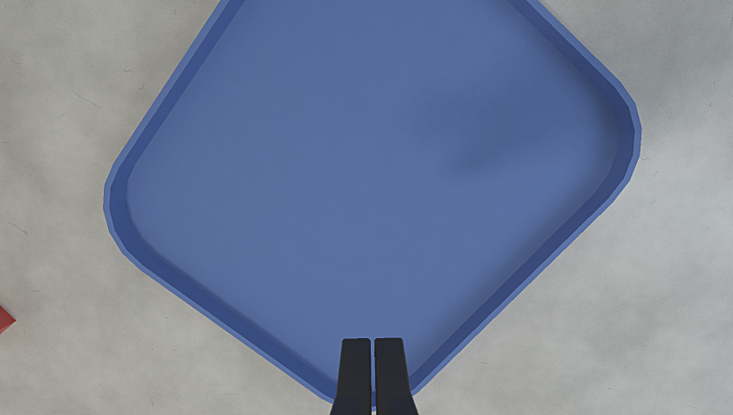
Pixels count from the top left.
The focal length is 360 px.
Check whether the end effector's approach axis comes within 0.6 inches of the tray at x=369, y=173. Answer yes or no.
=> no
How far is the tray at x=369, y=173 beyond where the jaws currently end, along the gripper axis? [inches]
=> 5.9 inches
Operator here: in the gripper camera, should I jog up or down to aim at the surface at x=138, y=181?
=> up
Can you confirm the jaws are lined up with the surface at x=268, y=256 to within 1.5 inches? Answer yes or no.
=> no
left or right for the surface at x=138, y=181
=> left
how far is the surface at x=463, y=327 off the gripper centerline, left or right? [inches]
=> right: 2.8 inches
